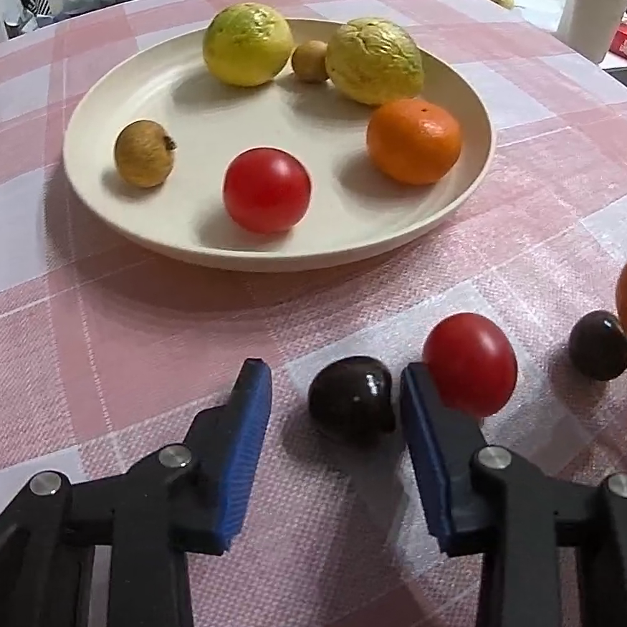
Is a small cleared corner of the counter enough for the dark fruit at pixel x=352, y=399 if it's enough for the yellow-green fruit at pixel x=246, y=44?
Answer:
Yes.
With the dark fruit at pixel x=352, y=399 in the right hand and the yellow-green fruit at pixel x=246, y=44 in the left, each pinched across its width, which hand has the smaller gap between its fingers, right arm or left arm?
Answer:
Right arm.
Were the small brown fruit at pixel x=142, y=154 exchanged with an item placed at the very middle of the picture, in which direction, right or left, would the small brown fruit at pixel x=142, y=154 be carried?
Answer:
Right.
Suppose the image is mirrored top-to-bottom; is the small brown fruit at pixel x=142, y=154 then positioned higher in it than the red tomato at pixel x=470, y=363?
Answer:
No.
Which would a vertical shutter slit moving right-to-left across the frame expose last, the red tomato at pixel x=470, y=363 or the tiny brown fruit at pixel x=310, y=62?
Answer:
The tiny brown fruit.
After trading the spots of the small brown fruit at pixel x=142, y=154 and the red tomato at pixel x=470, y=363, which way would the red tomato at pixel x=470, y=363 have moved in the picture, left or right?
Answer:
Left.
